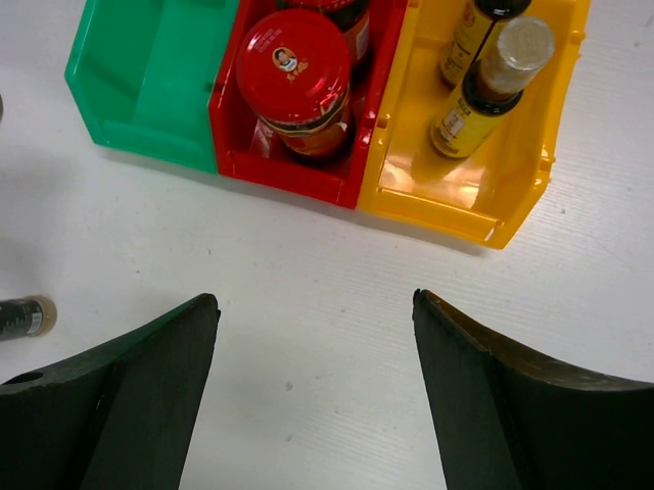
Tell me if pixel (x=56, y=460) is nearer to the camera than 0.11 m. yes
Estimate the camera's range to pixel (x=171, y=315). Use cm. 11.7
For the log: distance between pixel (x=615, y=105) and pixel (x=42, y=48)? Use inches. 21.1
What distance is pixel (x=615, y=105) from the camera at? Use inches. 13.1
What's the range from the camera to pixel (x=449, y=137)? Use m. 0.299
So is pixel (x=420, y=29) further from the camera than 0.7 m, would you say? no
